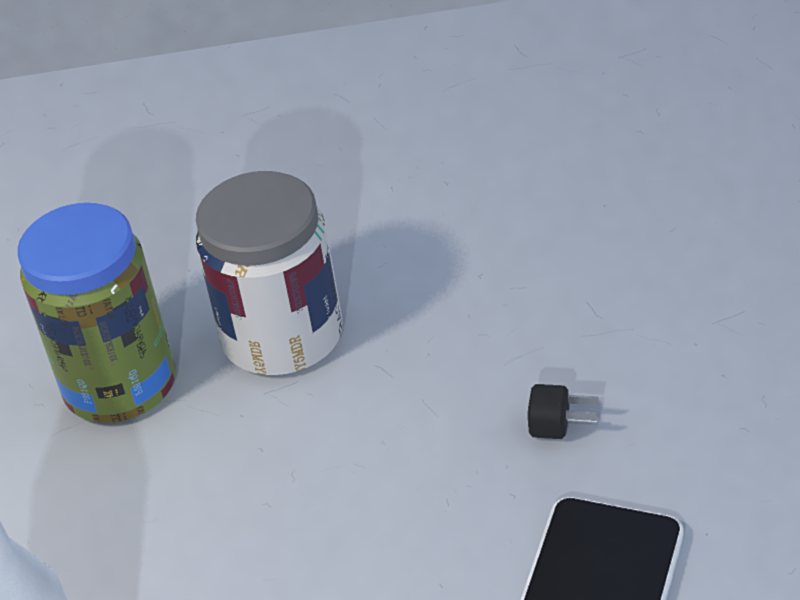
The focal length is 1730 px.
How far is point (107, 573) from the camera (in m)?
1.015
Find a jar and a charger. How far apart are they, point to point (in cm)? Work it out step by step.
Jar: at (96, 312), depth ≈ 102.7 cm
Charger: at (556, 411), depth ≈ 103.4 cm
Gap in the image plane ≈ 28.0 cm
Depth gap = 103.4 - 102.7 = 0.7 cm
Straight-line distance = √(gap in the image plane² + depth gap²) = √(28.0² + 0.7²) = 28.0 cm
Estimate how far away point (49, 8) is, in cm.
309.9
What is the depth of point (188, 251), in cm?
121.0
